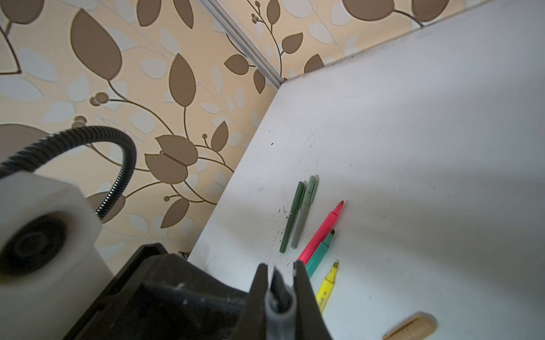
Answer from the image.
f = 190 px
Swiping the grey-green pen near (311, 187) away from the gripper: left or right, from the camera's view?
right
If the gripper sweeps from the far right of the camera view to the far left, does it pass the dark green pen near (298, 199) after or before passing its current position?
before
